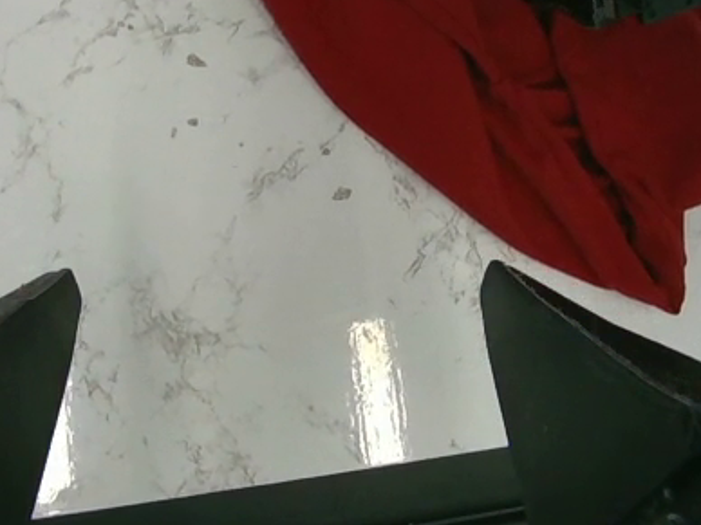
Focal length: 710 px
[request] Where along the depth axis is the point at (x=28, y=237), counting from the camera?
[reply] 33.1 cm
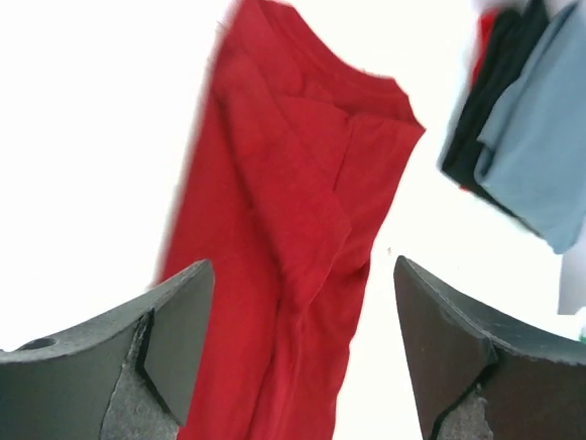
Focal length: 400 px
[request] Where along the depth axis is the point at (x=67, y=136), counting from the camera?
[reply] 28.3 cm
